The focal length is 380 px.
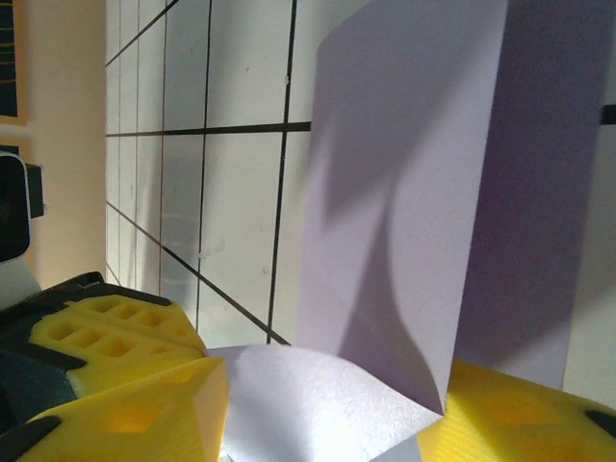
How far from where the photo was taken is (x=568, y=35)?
3.23 inches

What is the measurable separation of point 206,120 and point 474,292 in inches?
8.14

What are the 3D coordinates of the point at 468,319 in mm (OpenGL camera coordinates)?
(44, -23, -103)

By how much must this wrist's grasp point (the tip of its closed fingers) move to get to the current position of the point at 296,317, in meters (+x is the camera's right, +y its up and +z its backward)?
(-0.007, -0.002, -0.078)

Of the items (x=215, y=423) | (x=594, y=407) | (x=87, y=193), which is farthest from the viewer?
(x=87, y=193)

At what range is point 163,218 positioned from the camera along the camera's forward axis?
1.115 feet

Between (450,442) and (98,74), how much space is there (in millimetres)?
709

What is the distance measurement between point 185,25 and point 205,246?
16.5cm

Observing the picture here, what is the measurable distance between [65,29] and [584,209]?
0.719m

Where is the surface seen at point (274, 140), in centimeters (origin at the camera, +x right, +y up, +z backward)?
(-1.6, 4.5, -18.2)

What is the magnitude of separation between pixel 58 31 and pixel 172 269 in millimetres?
492

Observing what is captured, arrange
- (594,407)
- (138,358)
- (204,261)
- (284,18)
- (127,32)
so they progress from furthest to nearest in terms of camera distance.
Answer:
(127,32)
(204,261)
(284,18)
(138,358)
(594,407)

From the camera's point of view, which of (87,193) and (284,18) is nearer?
(284,18)

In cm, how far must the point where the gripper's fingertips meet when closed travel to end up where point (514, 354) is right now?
5.0

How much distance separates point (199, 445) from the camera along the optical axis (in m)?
0.074

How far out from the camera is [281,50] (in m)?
0.174

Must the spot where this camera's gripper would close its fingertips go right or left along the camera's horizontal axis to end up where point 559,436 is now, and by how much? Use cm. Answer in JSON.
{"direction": "right", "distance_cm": 3.6}

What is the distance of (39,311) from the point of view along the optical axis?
0.480 ft

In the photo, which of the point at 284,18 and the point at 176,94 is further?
the point at 176,94

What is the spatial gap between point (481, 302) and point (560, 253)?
2.3cm

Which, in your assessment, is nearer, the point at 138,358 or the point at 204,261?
the point at 138,358

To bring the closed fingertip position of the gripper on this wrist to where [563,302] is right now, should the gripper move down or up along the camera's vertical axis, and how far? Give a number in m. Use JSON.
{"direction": "up", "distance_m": 0.019}

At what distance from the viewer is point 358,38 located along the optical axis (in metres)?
0.129

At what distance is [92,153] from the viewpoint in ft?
2.032

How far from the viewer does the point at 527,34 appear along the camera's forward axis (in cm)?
8.9

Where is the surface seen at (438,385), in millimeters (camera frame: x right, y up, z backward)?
(26, -30, -74)

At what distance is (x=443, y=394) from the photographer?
2.79 inches
